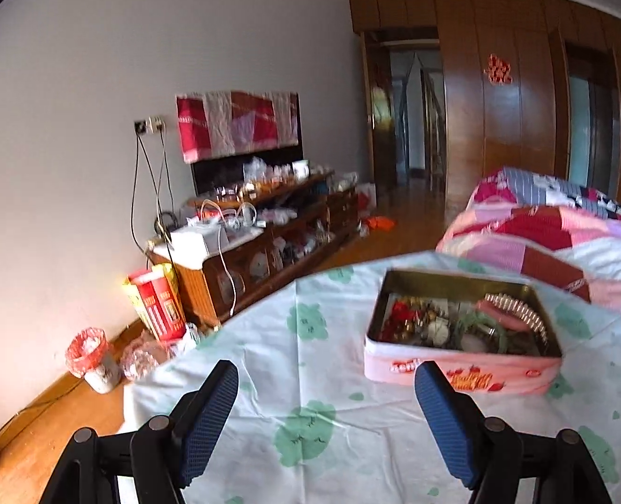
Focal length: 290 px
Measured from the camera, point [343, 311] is 35.0 cm away.
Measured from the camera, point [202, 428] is 7.1 cm away.
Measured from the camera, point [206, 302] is 119.3 cm away.
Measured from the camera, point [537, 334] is 23.6 cm away.
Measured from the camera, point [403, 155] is 391.7 cm away.
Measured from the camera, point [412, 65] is 328.7 cm away.
